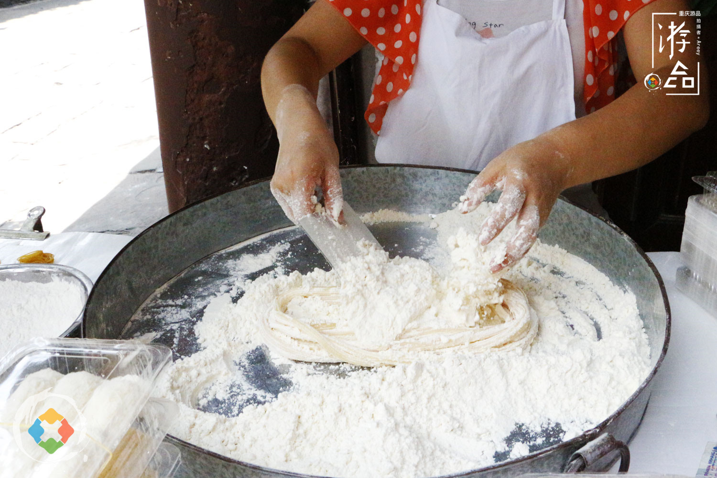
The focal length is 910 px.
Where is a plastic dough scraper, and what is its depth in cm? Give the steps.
Location: (338, 235)
Endpoints: (299, 225), (382, 247)
Apparent size = sqrt((382 - 299)**2 + (247 - 225)**2) = 86 px
Physical size ~ 9.0 cm
Distance from the camera = focal length * physical size / apparent size = 910 * 9.0 / 86 = 95.2 cm
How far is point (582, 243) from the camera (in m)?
1.021
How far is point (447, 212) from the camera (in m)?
1.106
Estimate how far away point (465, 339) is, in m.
0.884
